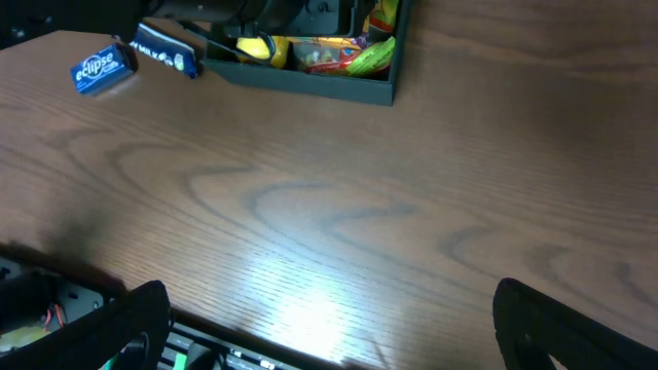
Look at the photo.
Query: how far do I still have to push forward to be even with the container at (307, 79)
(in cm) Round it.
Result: 28 cm.
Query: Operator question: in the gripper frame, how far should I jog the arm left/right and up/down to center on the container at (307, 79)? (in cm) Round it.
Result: 2 cm to the left and 3 cm up.
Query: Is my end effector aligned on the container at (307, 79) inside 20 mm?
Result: No.
